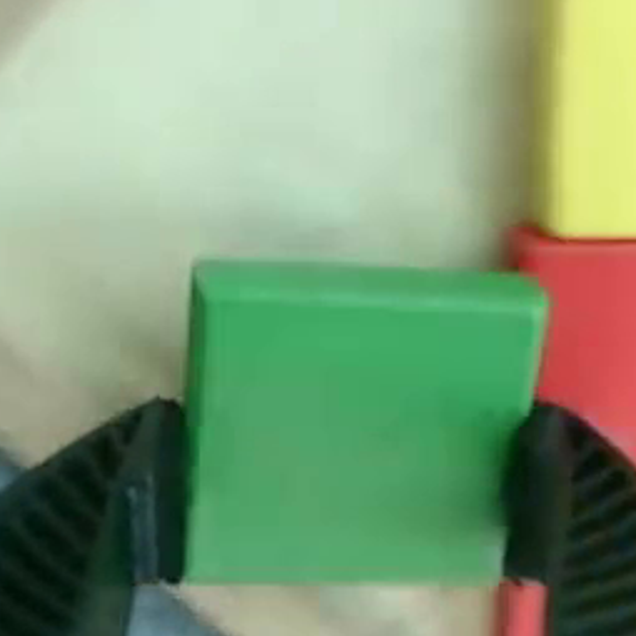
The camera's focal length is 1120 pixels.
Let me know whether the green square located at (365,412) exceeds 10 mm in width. yes
